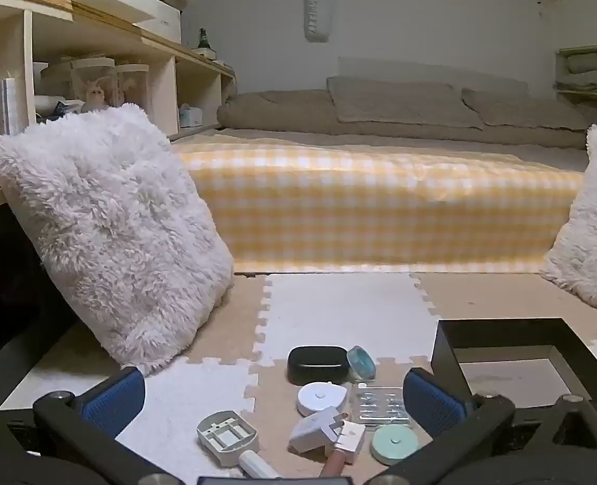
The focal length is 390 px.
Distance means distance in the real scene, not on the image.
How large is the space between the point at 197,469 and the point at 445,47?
91.24 inches

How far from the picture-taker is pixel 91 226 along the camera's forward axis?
1.386 feet

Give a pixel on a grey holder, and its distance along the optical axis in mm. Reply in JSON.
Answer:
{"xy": [226, 437], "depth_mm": 361}

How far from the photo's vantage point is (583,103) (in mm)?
1829

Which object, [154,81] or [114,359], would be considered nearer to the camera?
[114,359]

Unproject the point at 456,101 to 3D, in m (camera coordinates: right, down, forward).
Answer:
(0.852, -0.771, 1.897)

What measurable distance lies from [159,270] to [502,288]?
2.058 ft

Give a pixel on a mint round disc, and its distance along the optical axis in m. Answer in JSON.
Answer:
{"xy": [394, 443], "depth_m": 0.348}

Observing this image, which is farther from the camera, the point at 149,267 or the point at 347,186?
the point at 347,186

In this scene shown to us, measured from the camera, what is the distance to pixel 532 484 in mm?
50

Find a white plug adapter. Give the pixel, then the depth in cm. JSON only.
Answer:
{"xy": [319, 432], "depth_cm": 34.0}

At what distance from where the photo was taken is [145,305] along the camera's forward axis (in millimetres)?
471

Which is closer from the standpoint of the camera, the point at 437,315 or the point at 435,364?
the point at 435,364

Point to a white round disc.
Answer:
[322,398]

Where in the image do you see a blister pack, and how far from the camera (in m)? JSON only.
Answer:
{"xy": [380, 406], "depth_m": 0.419}

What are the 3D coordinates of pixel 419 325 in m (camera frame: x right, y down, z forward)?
(0.193, 0.128, 0.591)

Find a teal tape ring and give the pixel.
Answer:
(361, 362)

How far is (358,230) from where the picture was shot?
0.74 metres

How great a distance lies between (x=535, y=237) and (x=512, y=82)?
1769 mm

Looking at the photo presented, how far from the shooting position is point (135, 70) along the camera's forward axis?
941 millimetres

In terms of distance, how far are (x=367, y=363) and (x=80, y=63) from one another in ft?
2.65

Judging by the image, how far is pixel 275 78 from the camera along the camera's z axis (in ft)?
6.59

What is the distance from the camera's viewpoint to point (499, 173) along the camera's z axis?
70.3 cm
